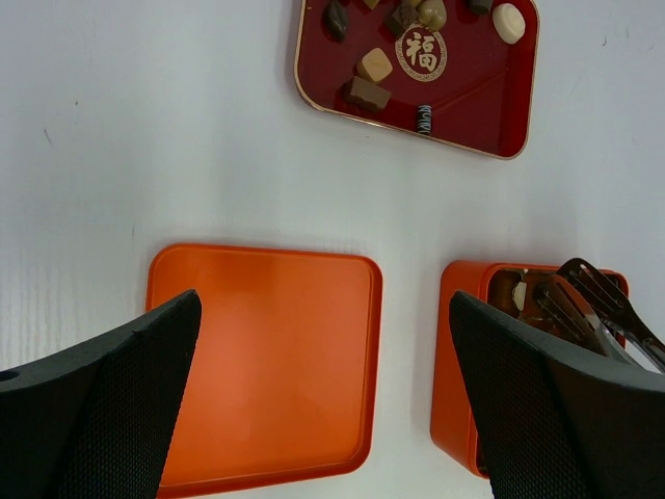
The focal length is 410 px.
Q: If this image were displayed mirrored, would the part of the red tray near 479,98 show up on the right or left half?
Options: right | left
A: left
Q: From the camera's view, if the gripper moved a little rightward, would the space between it and the orange lid get smaller or larger?
Options: smaller | larger
A: larger
